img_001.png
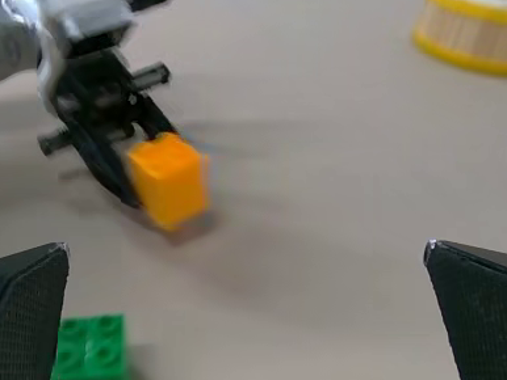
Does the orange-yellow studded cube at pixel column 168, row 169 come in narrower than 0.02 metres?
no
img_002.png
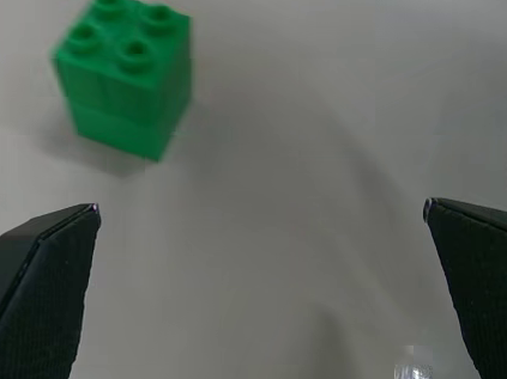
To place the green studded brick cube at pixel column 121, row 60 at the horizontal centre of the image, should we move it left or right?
right
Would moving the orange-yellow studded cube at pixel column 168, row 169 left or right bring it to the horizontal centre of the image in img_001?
right
